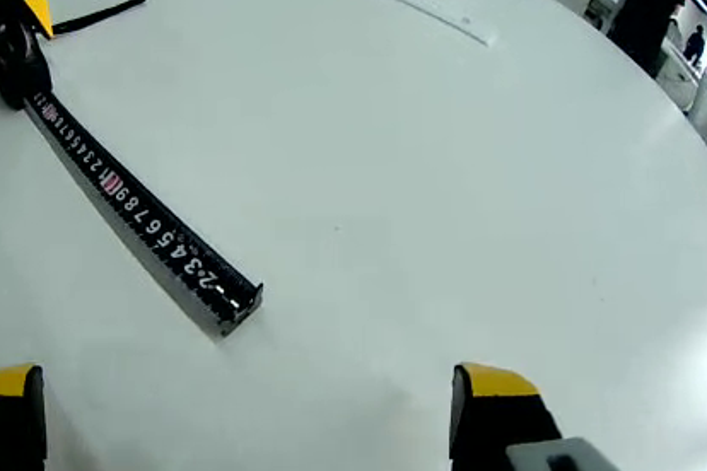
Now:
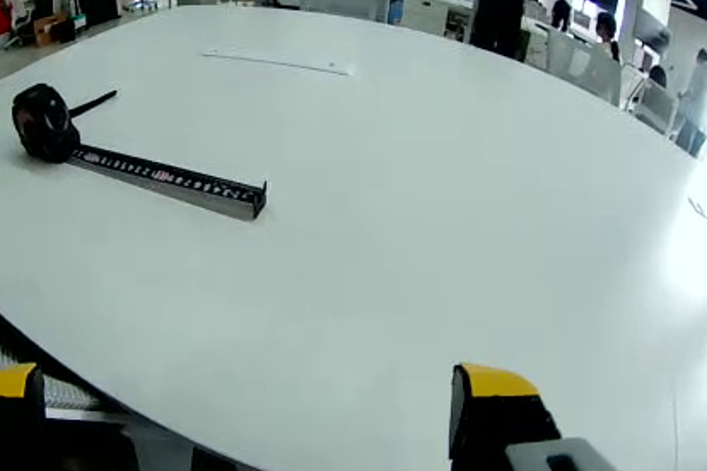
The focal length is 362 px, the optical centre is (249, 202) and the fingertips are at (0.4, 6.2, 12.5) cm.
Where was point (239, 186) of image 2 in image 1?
[219, 263]
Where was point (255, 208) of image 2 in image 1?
[230, 320]
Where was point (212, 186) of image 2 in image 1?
[175, 241]
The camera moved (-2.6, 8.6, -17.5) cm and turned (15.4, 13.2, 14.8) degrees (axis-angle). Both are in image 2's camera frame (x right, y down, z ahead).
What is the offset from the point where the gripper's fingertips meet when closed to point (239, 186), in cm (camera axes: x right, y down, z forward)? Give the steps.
In image 1: (219, 263)
Lens distortion: small
With the camera's turn undone = (219, 263) rotated by (-15.4, -13.2, -14.8) degrees = (158, 394)
Parallax in y = 394 - 186 = 208 px
Pixels from centre = 394 - 202 = 192 px
Depth = (focal length * move down - pixels from centre * move ahead) / parallax = (362 * 8.6 - 192 * (-17.5)) / 208 = (3113.2 - (-3360)) / 208 = 6473.2 / 208 = 31.1 cm
Right of the camera = (x - centre x) * depth / focal length = (239 - 249) * 31.1 / 362 = -0.9 cm
Down from the camera = (y - centre y) * depth / focal length = (186 - 202) * 31.1 / 362 = -1.4 cm
Offset = (right, down, depth) - fingertips = (-0.9, -1.4, 31.1) - (0.4, 6.2, 12.5) = (-1.3, -7.6, 18.6) cm
Between the fingers? no
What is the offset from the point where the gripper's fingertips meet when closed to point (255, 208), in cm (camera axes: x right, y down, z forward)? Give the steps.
In image 1: (230, 320)
Lens distortion: small
With the camera's turn undone = (230, 320) rotated by (-15.4, -13.2, -14.8) degrees = (186, 460)
Parallax in y = 460 - 208 = 252 px
Pixels from centre = 460 - 202 = 258 px
Depth = (focal length * move down - pixels from centre * move ahead) / parallax = (362 * 8.6 - 258 * (-17.5)) / 252 = (3113.2 - (-4515)) / 252 = 7628.2 / 252 = 30.3 cm
Right of the camera = (x - centre x) * depth / focal length = (255 - 249) * 30.3 / 362 = 0.5 cm
Down from the camera = (y - centre y) * depth / focal length = (208 - 202) * 30.3 / 362 = 0.5 cm
Offset = (right, down, depth) - fingertips = (0.5, 0.5, 30.3) - (0.4, 6.2, 12.5) = (0.1, -5.7, 17.8) cm
Between the fingers? no
